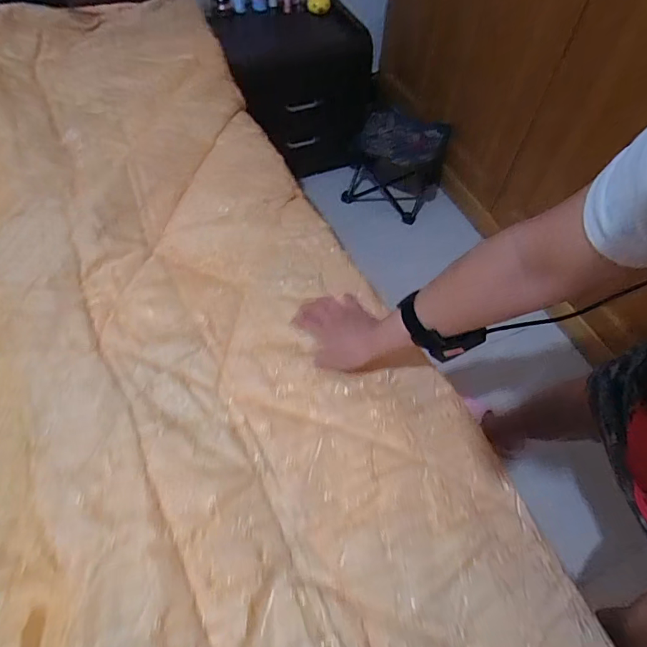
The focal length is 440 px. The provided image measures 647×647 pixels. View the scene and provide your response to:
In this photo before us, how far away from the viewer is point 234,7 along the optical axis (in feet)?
4.98

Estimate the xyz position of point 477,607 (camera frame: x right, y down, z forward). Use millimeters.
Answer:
(172, 317, 481)

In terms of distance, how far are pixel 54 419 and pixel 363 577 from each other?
0.46 meters

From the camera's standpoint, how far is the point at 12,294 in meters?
0.70

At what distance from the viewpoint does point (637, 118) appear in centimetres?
111.5

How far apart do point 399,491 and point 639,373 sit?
0.37 metres

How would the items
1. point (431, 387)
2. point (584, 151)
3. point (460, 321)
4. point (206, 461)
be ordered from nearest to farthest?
point (460, 321) < point (206, 461) < point (431, 387) < point (584, 151)

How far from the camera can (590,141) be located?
3.832 feet

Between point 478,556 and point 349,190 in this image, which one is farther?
point 349,190

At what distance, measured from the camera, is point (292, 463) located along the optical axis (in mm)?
579

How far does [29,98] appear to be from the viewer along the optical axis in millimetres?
996

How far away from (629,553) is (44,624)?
1.13m

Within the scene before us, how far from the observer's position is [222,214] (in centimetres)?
82.2

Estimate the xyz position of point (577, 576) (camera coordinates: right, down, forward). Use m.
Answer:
(0.577, 0.573, 0.974)

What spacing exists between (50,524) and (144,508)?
0.361 ft

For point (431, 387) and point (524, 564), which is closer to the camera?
point (524, 564)

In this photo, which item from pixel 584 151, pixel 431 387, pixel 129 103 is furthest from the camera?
pixel 584 151

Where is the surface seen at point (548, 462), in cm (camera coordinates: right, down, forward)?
(57.4, 35.5, 110.8)

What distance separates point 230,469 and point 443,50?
4.799 feet

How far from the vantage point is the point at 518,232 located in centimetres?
40.1

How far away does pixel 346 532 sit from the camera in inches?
20.84

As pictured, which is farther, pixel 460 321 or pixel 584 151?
pixel 584 151

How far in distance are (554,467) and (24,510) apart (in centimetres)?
111.3
